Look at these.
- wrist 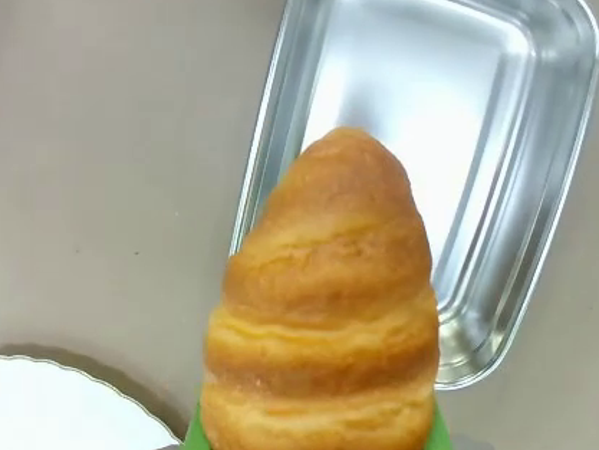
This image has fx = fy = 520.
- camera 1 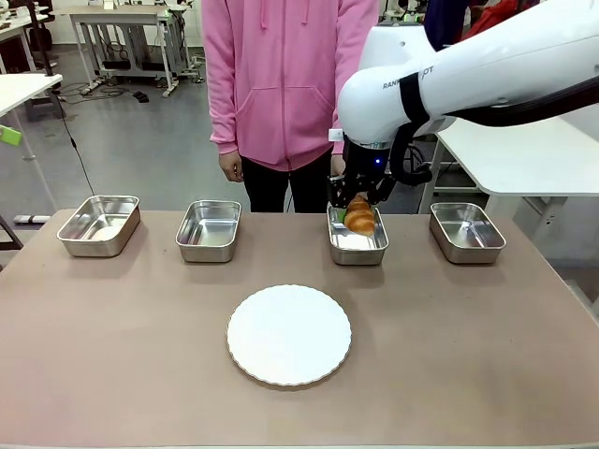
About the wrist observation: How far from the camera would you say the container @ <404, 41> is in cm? about 23.4 centimetres
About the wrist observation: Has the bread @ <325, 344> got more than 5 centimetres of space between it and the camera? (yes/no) yes
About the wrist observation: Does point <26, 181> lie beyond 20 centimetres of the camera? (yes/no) yes
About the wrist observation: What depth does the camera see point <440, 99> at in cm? about 24.1 centimetres
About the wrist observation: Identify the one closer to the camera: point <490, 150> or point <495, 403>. point <490, 150>
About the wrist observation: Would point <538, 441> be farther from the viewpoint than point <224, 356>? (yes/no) yes
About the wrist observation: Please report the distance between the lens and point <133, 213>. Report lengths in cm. about 26.4 centimetres
